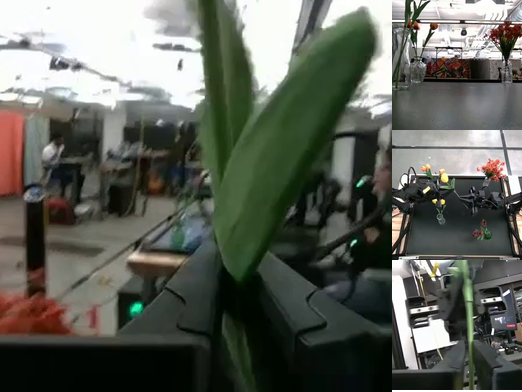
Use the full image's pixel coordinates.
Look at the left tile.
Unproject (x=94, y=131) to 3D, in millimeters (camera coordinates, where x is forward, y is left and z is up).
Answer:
(5647, 1516, 960)

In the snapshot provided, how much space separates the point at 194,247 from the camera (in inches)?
75.65

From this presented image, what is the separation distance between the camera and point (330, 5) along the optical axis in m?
2.420

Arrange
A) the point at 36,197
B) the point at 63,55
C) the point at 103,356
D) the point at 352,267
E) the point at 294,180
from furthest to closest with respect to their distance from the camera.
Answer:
the point at 63,55 → the point at 36,197 → the point at 352,267 → the point at 294,180 → the point at 103,356

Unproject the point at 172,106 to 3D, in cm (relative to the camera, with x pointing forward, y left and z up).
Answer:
(572.4, 35.3, 134.3)

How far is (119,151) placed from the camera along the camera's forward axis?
5767mm

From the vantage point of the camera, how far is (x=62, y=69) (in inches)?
210.42

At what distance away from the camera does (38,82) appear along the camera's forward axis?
17.387 feet

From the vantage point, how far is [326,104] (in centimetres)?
7.0

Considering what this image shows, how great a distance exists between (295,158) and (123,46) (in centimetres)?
579.5

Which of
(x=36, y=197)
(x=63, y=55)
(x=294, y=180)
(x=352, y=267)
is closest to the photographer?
(x=294, y=180)

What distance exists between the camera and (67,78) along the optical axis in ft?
17.684

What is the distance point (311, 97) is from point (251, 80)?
2.9cm

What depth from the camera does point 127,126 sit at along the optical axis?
18.753 ft

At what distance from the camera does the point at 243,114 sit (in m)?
0.096

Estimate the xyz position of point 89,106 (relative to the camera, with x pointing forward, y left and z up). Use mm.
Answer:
(5564, 1564, 1308)

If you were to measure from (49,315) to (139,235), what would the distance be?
16.002 feet

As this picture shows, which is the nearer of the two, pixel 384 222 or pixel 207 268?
pixel 207 268

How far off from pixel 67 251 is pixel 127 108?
7.645ft

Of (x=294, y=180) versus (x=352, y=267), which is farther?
(x=352, y=267)

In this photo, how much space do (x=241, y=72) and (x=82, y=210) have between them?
236.88 inches

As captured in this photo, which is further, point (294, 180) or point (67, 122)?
point (67, 122)

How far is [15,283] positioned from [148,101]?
3256mm
